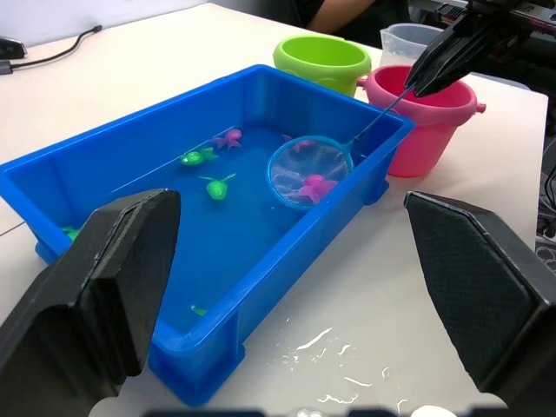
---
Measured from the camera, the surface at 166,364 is 7.5 inches away.
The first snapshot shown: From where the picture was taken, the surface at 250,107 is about 15.4 inches away.
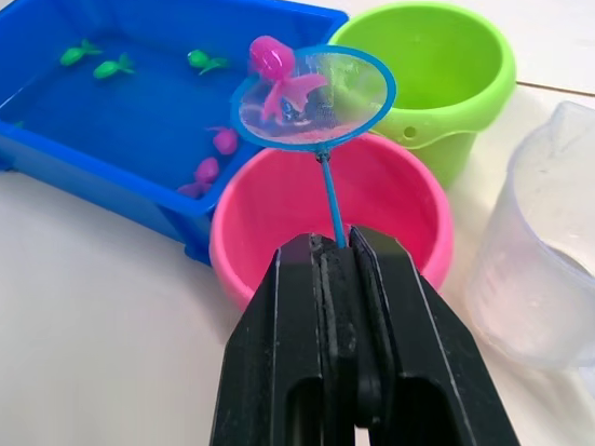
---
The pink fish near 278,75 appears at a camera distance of 8.0 inches.
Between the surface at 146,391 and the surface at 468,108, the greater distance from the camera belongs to the surface at 146,391.
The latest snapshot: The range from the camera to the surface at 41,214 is 13.8 inches.
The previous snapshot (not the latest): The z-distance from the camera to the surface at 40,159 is 9.5 inches.
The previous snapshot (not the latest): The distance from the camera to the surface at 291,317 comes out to 9.6 inches.
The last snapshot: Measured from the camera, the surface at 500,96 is 8.7 inches away.
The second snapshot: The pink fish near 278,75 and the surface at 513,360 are 7.7 inches apart.
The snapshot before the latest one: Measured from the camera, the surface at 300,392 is 8.3 inches away.
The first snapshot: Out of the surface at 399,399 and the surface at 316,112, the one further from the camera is the surface at 316,112.
